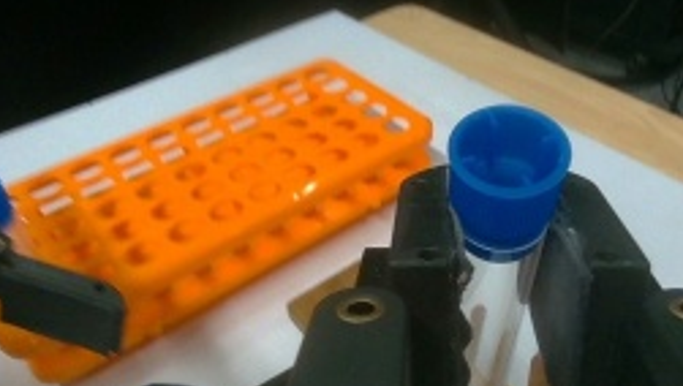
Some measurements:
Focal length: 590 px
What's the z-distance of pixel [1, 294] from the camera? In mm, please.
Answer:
roughly 198 millimetres
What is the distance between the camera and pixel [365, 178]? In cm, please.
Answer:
roughly 34.2 centimetres
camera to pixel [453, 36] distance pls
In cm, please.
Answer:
roughly 58.4 centimetres
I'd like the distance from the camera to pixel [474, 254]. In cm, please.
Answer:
roughly 7.4 centimetres
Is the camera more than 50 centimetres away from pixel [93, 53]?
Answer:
yes
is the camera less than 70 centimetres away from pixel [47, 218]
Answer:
yes
